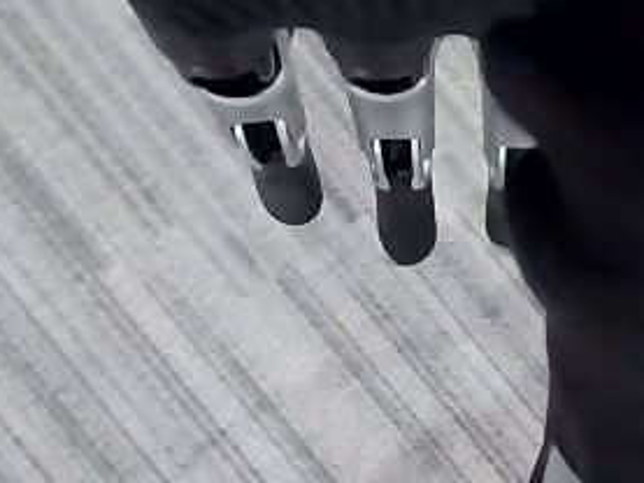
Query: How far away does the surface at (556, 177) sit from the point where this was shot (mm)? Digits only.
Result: 96
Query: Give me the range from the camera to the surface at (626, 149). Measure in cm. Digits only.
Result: 8.4
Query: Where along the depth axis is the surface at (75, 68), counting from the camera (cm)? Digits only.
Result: 68.6
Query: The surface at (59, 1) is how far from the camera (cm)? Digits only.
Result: 70.2
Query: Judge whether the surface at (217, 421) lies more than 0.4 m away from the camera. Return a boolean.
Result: True
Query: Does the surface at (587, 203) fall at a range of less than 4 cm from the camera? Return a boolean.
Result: False
